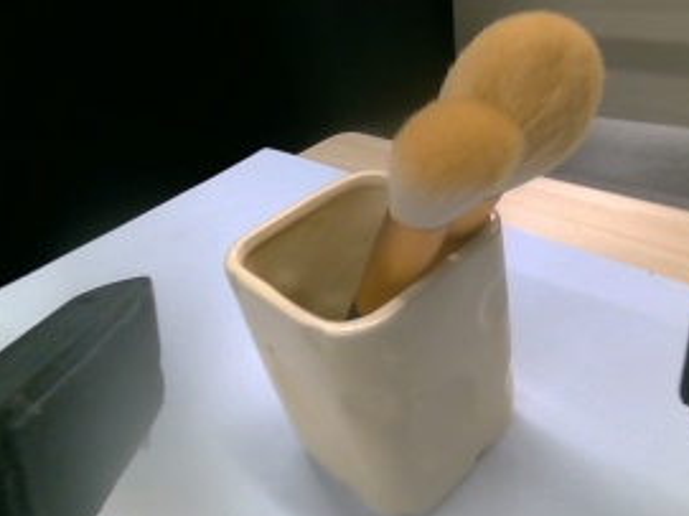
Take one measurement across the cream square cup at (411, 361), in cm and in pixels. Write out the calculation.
Physical size: about 12.9 cm
Edges: (333, 184), (463, 477)
Size in the image = sqrt((463 - 333)^2 + (477 - 184)^2) = 321 px
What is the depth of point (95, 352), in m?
0.071
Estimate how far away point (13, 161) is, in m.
0.850
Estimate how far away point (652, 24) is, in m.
1.210
